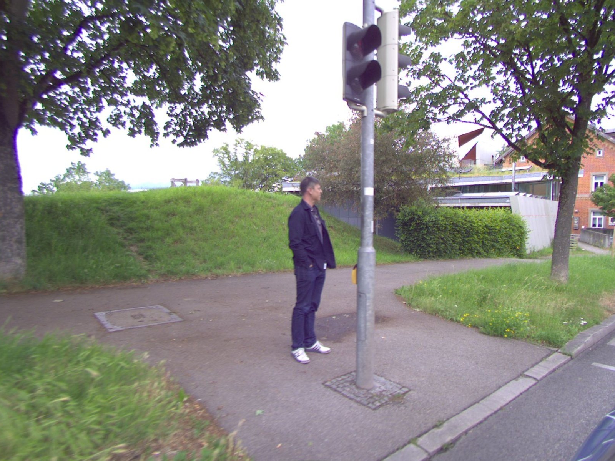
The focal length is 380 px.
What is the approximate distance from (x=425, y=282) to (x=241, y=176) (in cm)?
5082

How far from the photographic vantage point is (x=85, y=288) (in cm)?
663

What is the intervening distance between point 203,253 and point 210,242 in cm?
72

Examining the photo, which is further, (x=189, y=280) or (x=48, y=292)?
(x=189, y=280)

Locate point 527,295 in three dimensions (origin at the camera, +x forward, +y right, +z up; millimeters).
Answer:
(7252, 4194, -1196)

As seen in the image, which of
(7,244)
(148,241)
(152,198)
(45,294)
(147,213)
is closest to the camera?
(45,294)

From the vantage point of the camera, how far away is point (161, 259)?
27.8ft

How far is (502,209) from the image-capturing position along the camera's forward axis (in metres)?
18.4

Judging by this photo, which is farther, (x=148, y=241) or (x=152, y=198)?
(x=152, y=198)

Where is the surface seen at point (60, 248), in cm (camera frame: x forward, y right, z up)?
(808, -517, -36)

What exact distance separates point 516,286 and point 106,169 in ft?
255

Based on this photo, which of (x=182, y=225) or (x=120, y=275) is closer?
(x=120, y=275)

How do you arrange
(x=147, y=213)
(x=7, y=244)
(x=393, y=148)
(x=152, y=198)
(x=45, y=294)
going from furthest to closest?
(x=393, y=148), (x=152, y=198), (x=147, y=213), (x=7, y=244), (x=45, y=294)

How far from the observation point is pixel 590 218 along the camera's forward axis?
36684mm

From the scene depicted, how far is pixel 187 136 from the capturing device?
32.0 ft

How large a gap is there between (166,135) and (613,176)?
111 ft

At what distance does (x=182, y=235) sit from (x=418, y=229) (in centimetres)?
813

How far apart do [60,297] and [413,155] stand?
40.1ft

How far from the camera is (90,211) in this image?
9838 mm

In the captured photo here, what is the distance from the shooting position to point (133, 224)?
33.0ft

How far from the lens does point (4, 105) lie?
6155mm

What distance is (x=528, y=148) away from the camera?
906 cm

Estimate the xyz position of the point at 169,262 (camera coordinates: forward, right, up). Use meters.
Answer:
(8.58, -3.09, -0.68)
